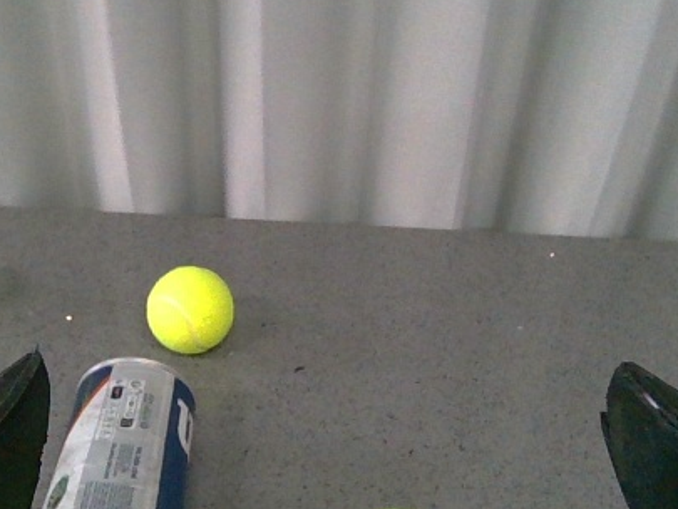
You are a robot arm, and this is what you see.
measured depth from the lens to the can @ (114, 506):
0.326 m
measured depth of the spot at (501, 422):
0.495 m
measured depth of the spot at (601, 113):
0.666 m
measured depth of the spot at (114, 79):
0.620 m
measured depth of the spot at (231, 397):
0.490 m
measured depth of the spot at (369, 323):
0.583 m
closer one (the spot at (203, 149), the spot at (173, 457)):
the spot at (173, 457)
